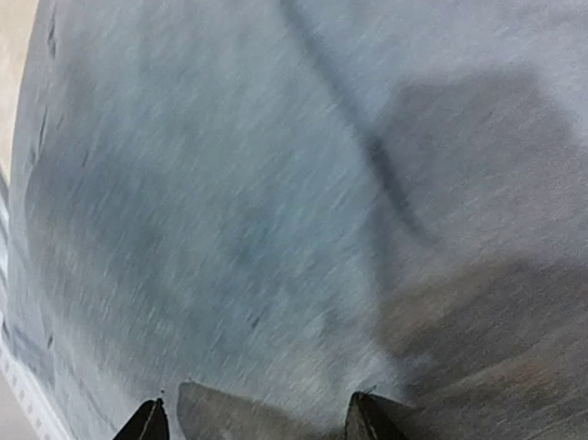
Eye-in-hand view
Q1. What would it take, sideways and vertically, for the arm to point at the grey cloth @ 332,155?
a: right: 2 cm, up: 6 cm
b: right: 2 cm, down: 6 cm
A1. a

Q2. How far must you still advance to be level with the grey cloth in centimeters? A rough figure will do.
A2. 2 cm

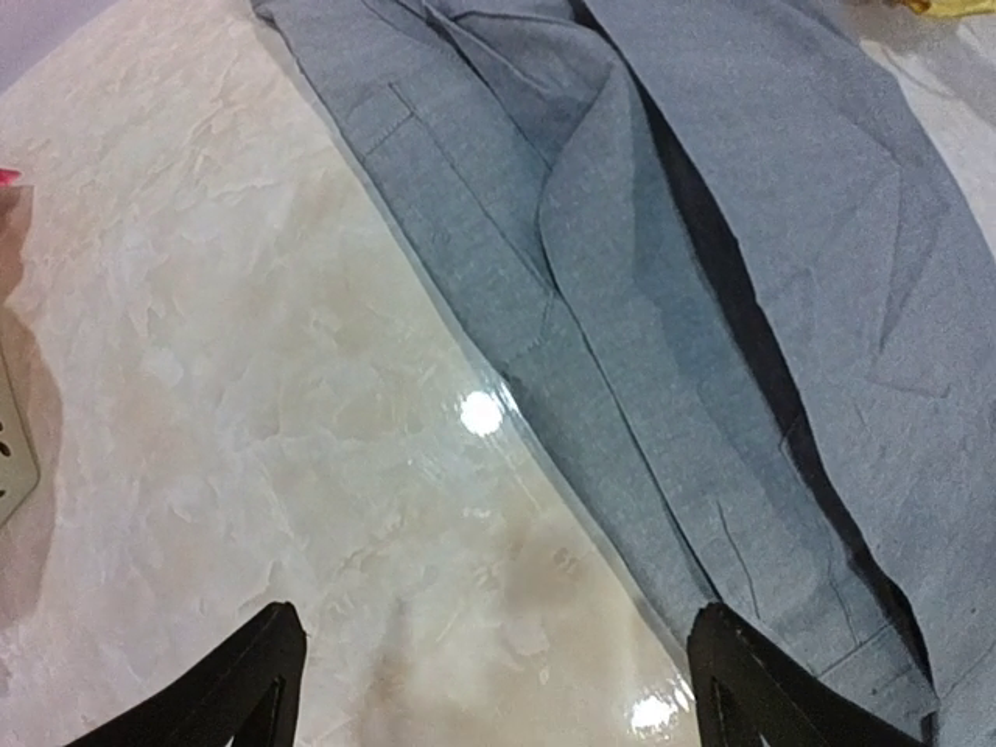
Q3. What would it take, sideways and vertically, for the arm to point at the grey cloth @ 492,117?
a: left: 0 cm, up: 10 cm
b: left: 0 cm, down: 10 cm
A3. a

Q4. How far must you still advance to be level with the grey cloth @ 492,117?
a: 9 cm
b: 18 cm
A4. b

